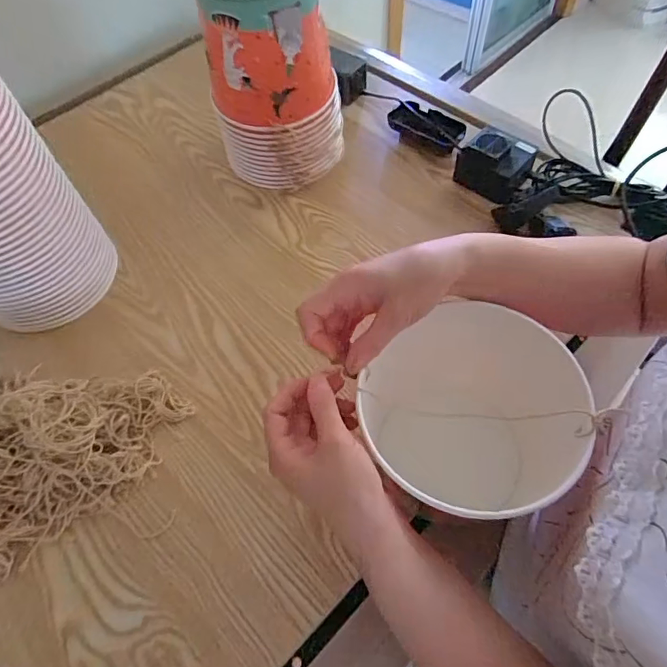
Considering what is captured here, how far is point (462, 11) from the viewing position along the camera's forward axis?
7.190 ft

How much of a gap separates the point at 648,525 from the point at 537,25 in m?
2.433

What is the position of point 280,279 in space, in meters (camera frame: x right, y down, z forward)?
(-0.064, -0.064, 0.564)

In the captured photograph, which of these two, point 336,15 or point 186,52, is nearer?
point 186,52

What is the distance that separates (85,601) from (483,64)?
7.549 ft

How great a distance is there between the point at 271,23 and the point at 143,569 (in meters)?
0.528

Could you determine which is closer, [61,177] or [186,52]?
[61,177]

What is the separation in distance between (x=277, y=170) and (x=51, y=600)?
515 millimetres

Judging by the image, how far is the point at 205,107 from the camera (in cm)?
73.0

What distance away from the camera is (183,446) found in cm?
46.5

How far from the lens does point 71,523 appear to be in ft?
1.400

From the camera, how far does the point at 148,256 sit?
616mm

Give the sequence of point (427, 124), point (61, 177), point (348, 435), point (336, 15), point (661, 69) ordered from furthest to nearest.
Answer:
point (336, 15) > point (661, 69) > point (427, 124) > point (61, 177) > point (348, 435)

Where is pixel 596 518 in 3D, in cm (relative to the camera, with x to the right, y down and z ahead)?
(16.2, 11.4, 29.2)

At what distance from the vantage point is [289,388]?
1.109 ft

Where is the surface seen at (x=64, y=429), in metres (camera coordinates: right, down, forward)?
(-0.244, 0.087, 0.430)

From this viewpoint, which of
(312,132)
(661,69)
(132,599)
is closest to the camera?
(132,599)

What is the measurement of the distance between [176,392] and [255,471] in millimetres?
120

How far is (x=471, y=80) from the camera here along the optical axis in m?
2.010

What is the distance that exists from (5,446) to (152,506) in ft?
0.466

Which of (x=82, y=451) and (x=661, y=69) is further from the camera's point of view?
(x=661, y=69)

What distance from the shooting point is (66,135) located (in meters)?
0.730

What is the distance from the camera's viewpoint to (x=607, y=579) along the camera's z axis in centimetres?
25.6
